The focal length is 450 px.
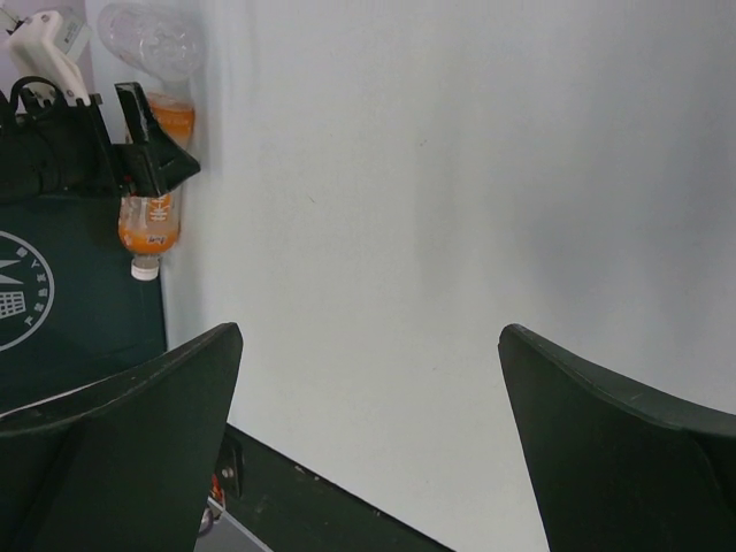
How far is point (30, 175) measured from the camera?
0.351 metres

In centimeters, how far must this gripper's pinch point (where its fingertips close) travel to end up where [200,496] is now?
6.8

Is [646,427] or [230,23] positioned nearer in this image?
[646,427]

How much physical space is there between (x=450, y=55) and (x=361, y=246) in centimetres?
14.2

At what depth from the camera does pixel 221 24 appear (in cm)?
42.7

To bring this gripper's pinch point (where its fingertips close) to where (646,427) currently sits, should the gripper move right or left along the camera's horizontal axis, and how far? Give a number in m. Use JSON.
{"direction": "right", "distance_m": 0.043}

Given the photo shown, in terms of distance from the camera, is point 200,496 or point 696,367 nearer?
point 200,496

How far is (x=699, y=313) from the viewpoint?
20.0cm

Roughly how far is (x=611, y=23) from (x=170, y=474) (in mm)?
251

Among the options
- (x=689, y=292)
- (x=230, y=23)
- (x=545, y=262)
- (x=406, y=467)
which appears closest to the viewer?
(x=689, y=292)

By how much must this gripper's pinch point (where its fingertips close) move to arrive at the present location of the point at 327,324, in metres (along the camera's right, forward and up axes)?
(-0.038, 0.231, -0.022)

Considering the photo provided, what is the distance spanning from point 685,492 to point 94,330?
2.013 feet

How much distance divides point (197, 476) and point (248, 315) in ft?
1.184

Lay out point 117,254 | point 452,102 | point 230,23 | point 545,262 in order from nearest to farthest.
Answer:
point 545,262
point 452,102
point 230,23
point 117,254

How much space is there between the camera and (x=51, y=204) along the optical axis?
1.623 feet

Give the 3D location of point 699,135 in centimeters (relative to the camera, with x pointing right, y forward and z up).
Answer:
(14.0, 19.1, 6.2)

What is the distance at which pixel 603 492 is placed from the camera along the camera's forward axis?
0.271ft

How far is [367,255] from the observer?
1.106 ft

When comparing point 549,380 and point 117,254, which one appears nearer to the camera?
point 549,380

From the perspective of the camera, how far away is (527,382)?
4.88 inches

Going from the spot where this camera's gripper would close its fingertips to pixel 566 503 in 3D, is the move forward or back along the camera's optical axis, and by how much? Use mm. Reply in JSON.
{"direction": "back", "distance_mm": 51}

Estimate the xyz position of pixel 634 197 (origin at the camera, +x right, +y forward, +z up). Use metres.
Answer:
(0.124, 0.211, 0.039)

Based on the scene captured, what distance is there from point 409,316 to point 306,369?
0.454 feet

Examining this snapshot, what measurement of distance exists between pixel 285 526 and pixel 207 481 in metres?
0.406

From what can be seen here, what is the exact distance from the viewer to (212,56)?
44.6 centimetres

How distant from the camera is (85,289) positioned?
0.527 metres

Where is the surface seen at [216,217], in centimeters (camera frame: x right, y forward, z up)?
(-16.8, 48.2, 6.5)
